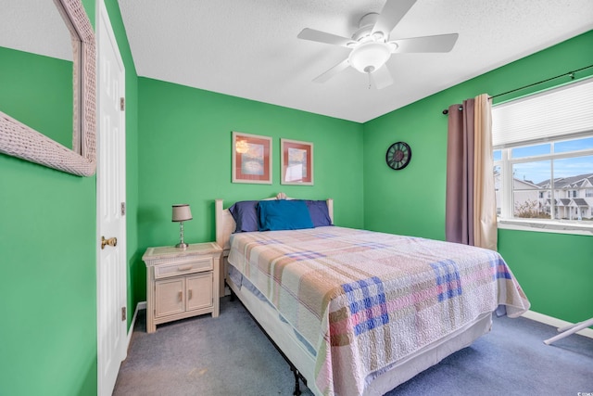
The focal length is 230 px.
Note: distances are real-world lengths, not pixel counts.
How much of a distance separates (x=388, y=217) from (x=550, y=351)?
7.40 ft

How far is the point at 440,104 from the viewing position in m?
3.06

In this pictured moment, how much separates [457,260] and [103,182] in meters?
2.24

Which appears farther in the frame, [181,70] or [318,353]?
[181,70]

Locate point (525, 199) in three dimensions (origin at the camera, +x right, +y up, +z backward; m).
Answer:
(2.50, -0.02, -2.51)

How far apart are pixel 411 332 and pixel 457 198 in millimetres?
2149

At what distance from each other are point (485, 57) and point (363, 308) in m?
2.78

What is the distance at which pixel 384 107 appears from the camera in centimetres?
361

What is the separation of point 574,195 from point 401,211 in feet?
5.73

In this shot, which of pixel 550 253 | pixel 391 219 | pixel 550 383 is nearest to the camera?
pixel 550 383

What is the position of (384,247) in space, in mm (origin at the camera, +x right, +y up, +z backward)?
(721, -404, -1895)

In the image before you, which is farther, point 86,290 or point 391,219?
point 391,219

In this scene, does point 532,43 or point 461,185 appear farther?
point 461,185

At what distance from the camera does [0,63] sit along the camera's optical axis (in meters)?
0.41

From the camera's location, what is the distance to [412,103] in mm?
3422

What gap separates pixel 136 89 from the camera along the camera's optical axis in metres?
2.56

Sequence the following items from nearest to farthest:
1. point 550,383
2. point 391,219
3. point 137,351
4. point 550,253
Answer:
point 550,383
point 137,351
point 550,253
point 391,219

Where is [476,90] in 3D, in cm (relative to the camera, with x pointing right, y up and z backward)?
(211, 126, -270)

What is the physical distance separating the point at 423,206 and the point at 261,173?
7.80ft

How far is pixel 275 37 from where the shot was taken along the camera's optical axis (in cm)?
203

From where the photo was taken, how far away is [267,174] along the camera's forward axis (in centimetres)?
337

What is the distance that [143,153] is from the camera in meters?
2.64

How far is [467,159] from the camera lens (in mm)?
2670
